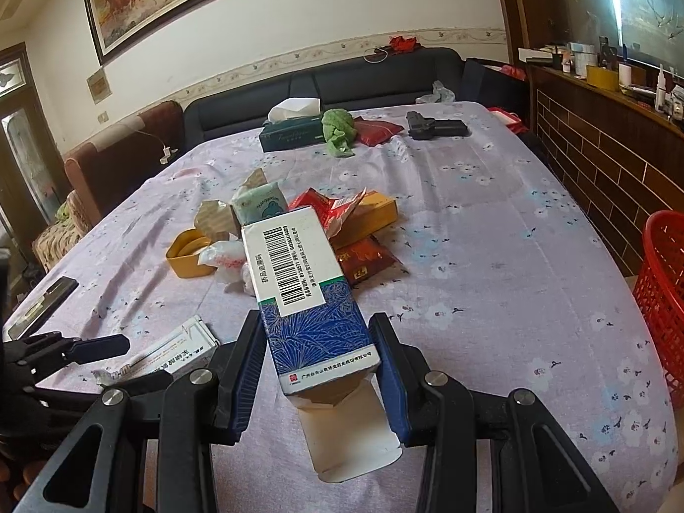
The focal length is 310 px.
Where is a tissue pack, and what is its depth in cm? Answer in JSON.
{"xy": [261, 207], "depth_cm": 31.3}
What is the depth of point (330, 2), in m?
1.408
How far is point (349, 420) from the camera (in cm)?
9.5
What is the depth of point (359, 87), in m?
1.475
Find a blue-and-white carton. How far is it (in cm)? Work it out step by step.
Position in the image: (306, 288)
Opposite edges: (273, 360), (366, 329)
Apparent span = √((366 − 273)² + (360 − 329)²) = 98 px
Real span ≈ 3.1 cm
Distance from the camera = focal length × real span ÷ apparent span = 310 × 3.1 ÷ 98 = 9.8 cm
